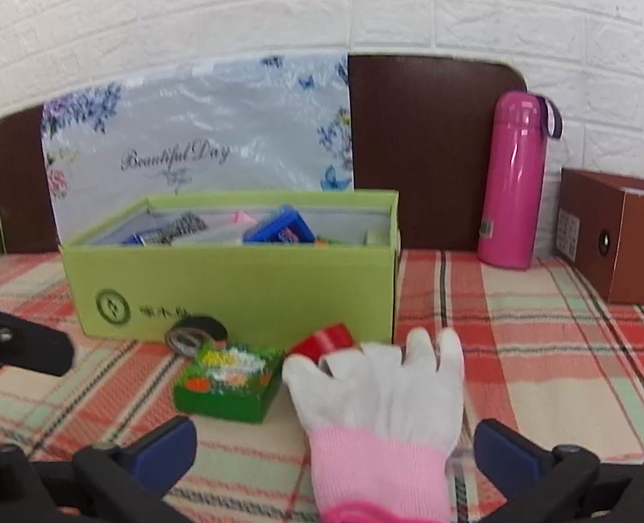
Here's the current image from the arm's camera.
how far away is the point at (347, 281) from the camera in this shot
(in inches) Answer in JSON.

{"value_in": 12.0}

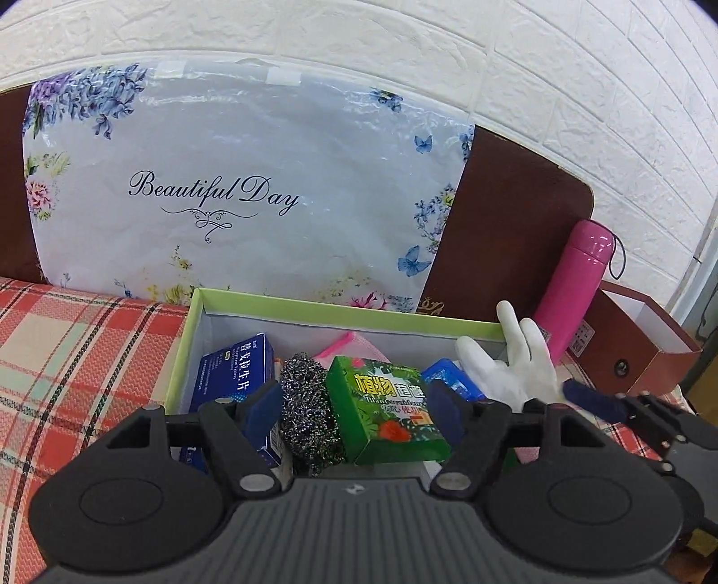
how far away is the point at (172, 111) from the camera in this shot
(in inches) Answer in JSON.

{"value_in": 9.0}

